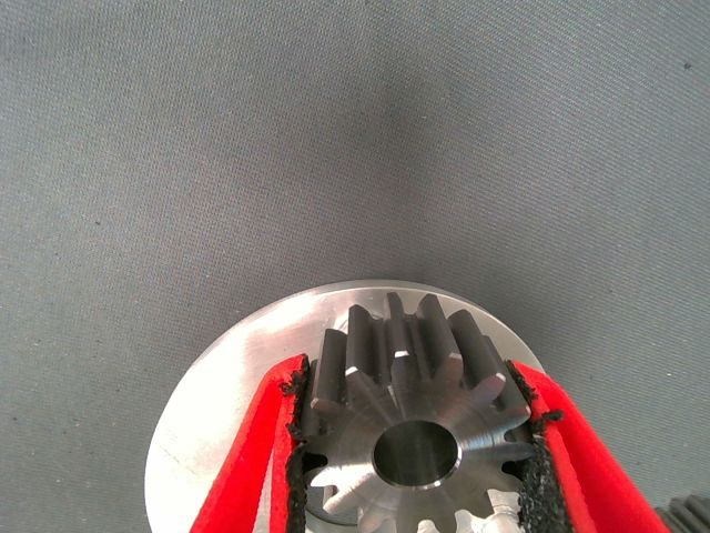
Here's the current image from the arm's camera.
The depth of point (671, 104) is 115 mm.
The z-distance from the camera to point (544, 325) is 132 mm.
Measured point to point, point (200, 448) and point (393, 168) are 94 mm apart.
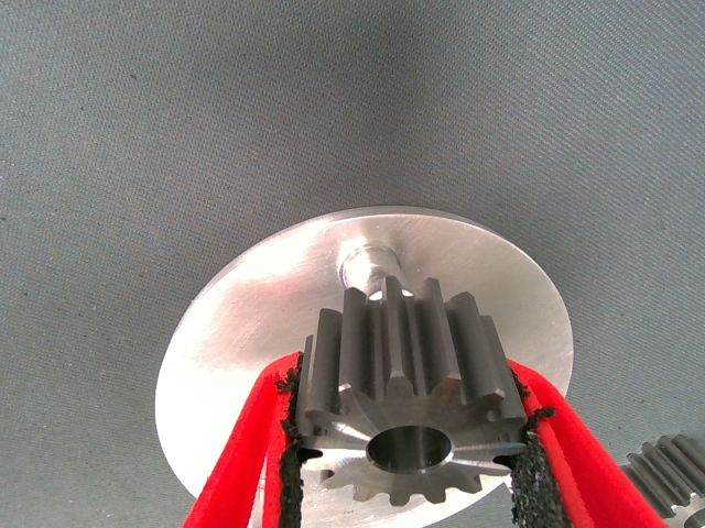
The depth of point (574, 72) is 104 mm.
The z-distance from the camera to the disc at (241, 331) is 116 mm.
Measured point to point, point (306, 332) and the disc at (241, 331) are 18 mm apart.
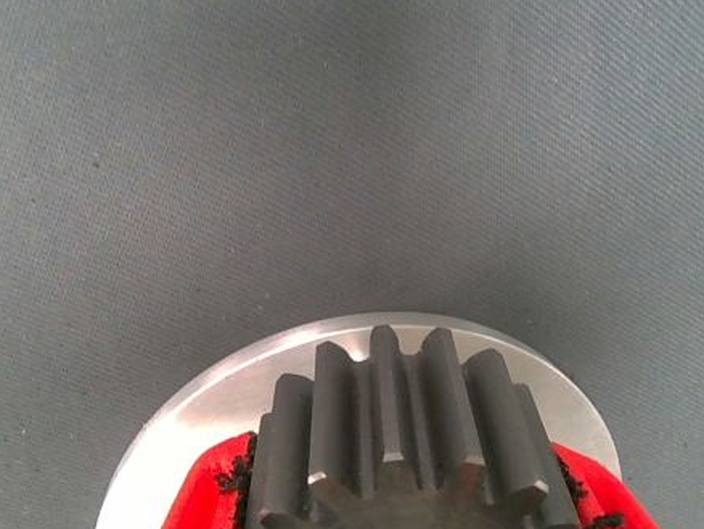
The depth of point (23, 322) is 121 mm.
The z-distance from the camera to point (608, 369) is 148 mm.
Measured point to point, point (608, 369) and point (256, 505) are 103 mm apart.
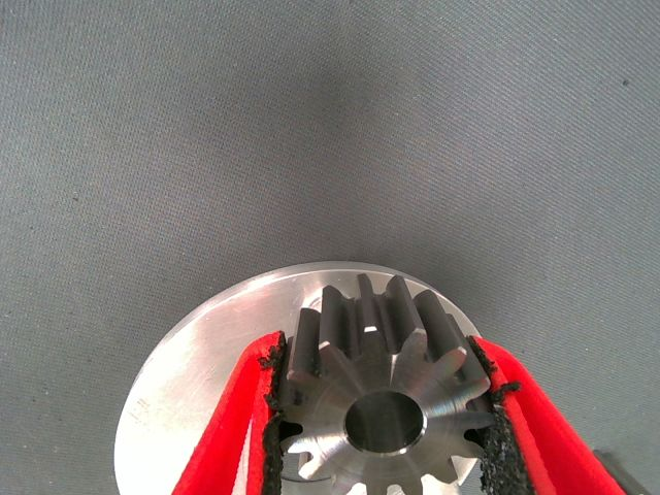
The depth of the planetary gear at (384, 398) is 77 mm.
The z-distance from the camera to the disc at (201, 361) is 117 mm.
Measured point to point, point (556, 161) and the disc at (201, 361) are 126 mm apart.
